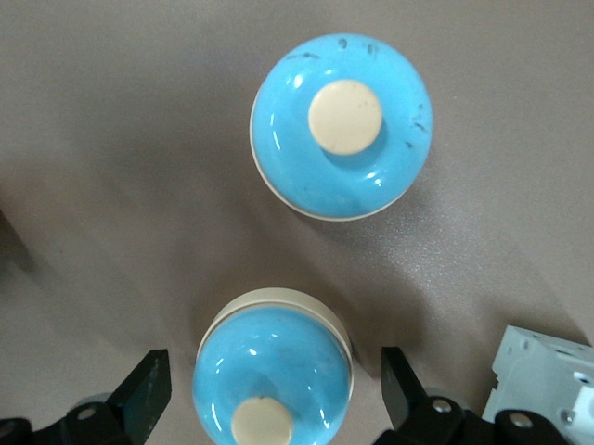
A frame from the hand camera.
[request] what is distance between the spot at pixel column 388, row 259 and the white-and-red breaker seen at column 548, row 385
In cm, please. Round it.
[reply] Approximately 7 cm
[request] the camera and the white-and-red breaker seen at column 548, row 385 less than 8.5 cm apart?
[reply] No
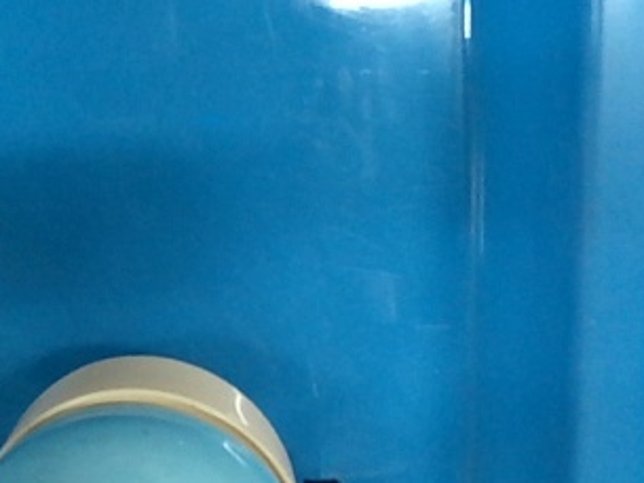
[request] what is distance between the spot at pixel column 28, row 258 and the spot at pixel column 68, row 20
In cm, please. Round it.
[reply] Approximately 5 cm
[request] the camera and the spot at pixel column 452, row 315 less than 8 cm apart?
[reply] No
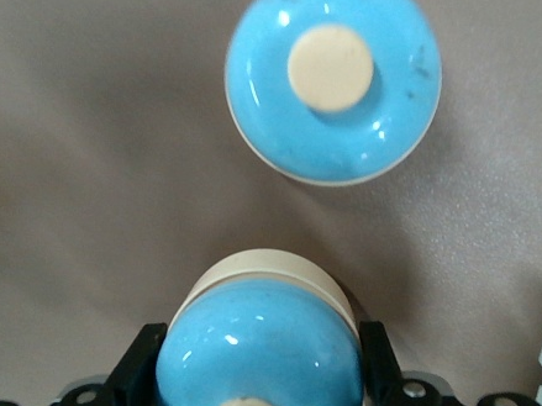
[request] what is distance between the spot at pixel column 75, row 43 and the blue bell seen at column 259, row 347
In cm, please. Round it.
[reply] Approximately 11 cm
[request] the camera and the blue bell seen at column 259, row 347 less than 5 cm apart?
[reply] No
